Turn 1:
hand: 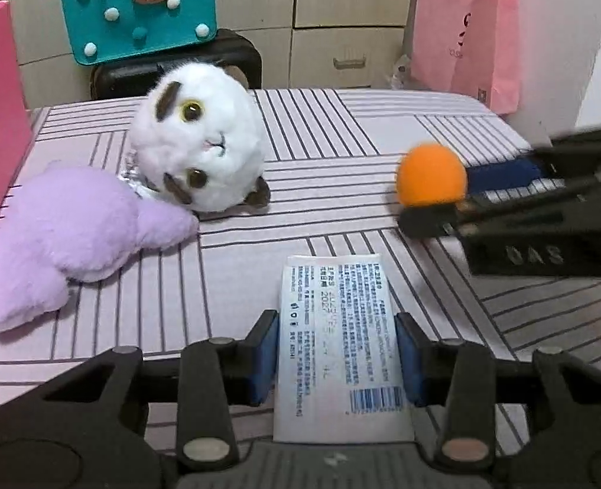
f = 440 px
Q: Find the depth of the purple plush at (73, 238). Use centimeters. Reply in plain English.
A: Relative to the camera, the purple plush at (73, 238) sits at a depth of 17.3 cm.
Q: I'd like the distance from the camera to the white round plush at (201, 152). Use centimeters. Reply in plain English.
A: The camera sees the white round plush at (201, 152) at a depth of 19.4 cm.
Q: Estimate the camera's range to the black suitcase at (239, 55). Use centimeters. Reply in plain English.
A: The camera's distance to the black suitcase at (239, 55) comes out to 82.5 cm.
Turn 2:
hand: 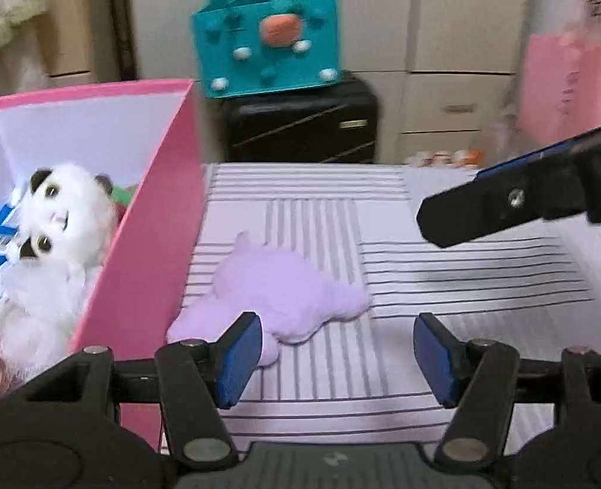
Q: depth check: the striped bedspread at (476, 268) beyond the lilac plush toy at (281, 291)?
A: Yes
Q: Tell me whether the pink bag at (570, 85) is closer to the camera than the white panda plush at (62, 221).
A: No
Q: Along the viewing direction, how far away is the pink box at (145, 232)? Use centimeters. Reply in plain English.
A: The camera is separated from the pink box at (145, 232) by 21.5 cm.
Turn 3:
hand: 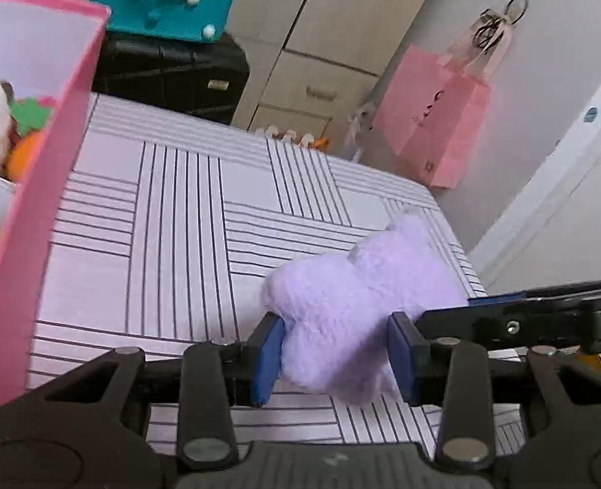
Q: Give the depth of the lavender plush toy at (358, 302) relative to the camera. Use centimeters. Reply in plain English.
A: The depth at the lavender plush toy at (358, 302) is 15.2 cm.
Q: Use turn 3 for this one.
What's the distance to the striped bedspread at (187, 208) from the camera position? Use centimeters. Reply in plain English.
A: The estimated depth of the striped bedspread at (187, 208) from the camera is 33.5 cm.
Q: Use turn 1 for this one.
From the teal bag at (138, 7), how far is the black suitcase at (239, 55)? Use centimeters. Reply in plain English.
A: From the teal bag at (138, 7) to the black suitcase at (239, 55) it is 22.7 cm.
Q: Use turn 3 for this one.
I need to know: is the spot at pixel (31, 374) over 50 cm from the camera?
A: No
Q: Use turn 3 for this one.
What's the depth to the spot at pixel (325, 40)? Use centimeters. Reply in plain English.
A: The spot at pixel (325, 40) lies at roughly 112.9 cm from the camera.
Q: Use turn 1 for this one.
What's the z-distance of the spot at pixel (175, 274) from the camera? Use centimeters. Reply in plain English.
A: The spot at pixel (175, 274) has a depth from the camera of 20.2 cm.
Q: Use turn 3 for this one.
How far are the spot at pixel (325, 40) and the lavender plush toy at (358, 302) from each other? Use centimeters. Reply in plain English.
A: The spot at pixel (325, 40) and the lavender plush toy at (358, 302) sit about 113.8 cm from each other.
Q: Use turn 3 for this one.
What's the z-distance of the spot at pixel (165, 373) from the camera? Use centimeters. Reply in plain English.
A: From the lens, the spot at pixel (165, 373) is about 9.7 cm away.
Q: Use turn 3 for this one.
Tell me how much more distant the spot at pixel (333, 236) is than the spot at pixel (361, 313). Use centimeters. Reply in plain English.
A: The depth gap between the spot at pixel (361, 313) and the farther spot at pixel (333, 236) is 23.9 cm.
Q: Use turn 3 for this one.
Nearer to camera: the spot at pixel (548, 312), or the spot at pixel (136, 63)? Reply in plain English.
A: When the spot at pixel (548, 312) and the spot at pixel (136, 63) are compared by distance to the camera, the closer is the spot at pixel (548, 312).
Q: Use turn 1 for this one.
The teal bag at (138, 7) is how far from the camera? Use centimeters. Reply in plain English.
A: The estimated depth of the teal bag at (138, 7) from the camera is 69.8 cm.
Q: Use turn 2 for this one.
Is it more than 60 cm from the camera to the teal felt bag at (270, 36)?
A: Yes
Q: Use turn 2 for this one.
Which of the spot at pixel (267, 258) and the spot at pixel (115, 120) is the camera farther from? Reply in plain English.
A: Seen from the camera, of the spot at pixel (267, 258) and the spot at pixel (115, 120) the further one is the spot at pixel (115, 120).
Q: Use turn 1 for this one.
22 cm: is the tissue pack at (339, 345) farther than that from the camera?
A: No
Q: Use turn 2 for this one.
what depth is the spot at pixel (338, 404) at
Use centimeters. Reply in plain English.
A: The depth at the spot at pixel (338, 404) is 23.7 cm.
